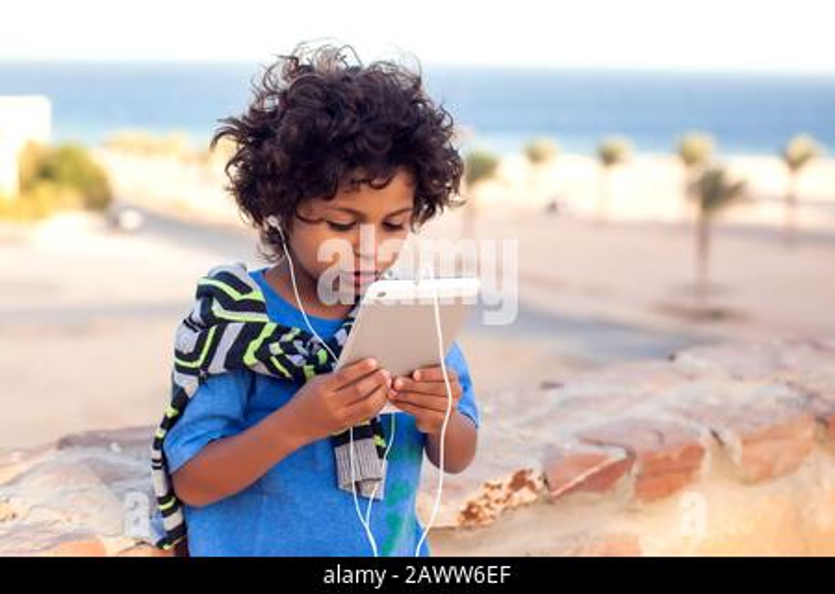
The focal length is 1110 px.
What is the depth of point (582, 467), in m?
2.16
